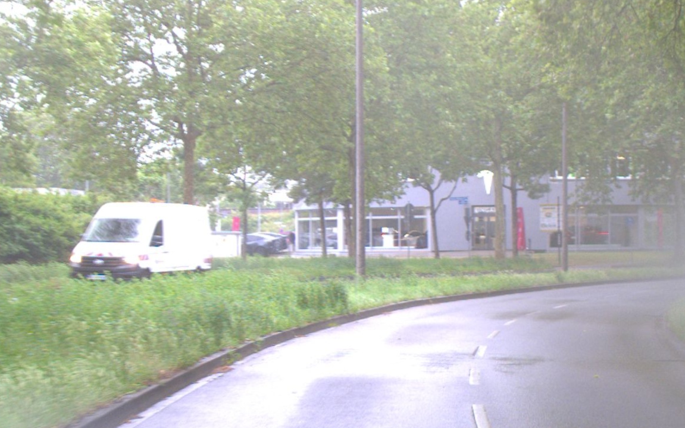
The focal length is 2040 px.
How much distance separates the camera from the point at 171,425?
16.3 metres

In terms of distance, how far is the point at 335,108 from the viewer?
71.2 m

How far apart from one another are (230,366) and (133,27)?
45.2m

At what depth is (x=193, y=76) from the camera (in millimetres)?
72883

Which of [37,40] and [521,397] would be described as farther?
[37,40]

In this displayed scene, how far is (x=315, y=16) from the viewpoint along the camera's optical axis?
7229cm

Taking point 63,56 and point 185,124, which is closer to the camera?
point 63,56

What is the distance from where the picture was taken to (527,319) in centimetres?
3889

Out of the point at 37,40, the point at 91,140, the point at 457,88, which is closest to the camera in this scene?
the point at 37,40

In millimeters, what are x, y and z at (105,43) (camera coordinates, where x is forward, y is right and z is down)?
(54261, -6325, -4502)

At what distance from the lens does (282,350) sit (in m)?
26.9

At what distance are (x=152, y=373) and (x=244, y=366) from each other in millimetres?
4512

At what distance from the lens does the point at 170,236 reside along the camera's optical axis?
180ft

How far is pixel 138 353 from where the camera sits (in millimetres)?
19072

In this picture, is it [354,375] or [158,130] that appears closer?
[354,375]

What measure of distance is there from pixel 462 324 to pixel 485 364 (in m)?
10.4

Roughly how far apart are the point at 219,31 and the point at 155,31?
8.25 feet

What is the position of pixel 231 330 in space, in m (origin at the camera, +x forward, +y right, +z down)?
(25.95, -1.42, 1.48)

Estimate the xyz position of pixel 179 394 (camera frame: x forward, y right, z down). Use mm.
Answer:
(19418, -1557, 1709)

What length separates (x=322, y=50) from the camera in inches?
2735

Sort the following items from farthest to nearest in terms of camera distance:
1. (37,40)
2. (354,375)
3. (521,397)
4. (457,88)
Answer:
1. (457,88)
2. (37,40)
3. (354,375)
4. (521,397)

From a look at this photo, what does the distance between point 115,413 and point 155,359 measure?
4.32m

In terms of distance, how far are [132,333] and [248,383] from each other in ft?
5.63
